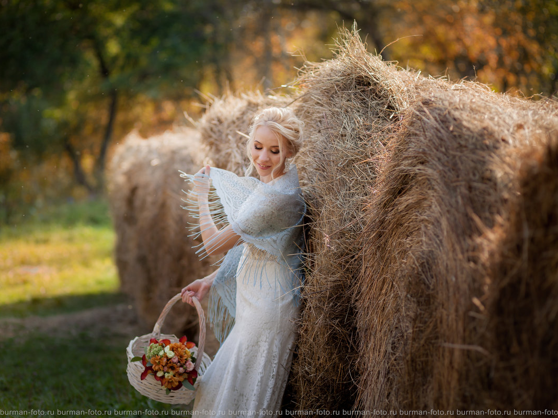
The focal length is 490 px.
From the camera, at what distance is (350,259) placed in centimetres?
300

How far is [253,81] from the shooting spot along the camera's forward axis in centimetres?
1819

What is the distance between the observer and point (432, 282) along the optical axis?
7.41 ft

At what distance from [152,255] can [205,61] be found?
13418 mm

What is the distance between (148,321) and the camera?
6.52 m

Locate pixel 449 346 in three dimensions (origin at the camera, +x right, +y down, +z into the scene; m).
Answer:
(0.71, 0.58, 2.05)

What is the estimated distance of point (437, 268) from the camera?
222 centimetres

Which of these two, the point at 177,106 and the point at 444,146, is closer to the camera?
the point at 444,146

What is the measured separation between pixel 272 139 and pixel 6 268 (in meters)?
7.72

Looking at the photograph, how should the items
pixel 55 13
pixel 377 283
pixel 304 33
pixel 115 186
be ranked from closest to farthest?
pixel 377 283 < pixel 115 186 < pixel 55 13 < pixel 304 33

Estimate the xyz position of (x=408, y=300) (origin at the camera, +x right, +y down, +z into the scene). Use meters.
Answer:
(0.64, 0.45, 2.41)

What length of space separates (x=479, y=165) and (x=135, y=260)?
5.55 m

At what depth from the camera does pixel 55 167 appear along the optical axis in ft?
74.6

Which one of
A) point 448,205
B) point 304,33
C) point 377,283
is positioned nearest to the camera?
point 448,205

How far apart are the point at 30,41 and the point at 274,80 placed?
7872mm

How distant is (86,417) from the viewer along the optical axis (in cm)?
389

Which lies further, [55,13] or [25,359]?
[55,13]

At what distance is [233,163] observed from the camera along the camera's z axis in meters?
4.63

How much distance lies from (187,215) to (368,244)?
2.97 m

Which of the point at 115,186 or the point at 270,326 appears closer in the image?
the point at 270,326

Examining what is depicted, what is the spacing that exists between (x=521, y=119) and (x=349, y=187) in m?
1.16

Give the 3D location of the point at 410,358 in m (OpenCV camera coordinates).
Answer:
(0.63, 0.72, 2.34)

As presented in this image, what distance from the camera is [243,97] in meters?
5.10
